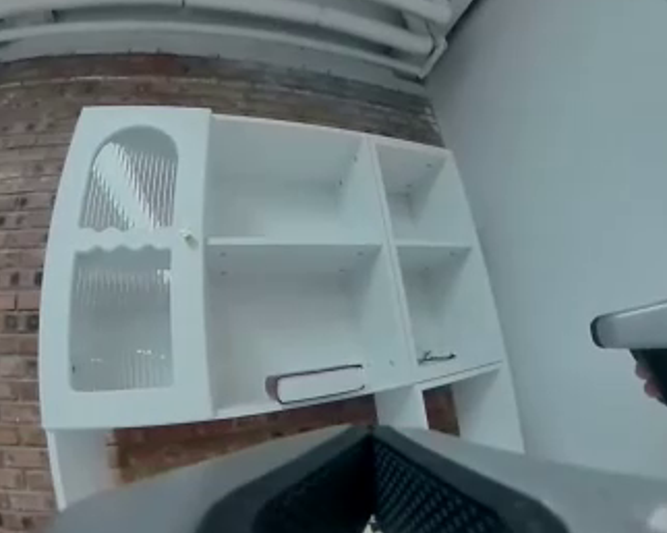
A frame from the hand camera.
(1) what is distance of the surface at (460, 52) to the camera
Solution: 120.3 cm.
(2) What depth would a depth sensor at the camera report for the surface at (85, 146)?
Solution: 54.9 cm.
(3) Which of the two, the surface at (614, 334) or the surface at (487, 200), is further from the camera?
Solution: The surface at (487, 200).
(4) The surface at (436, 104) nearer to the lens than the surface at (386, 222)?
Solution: No.
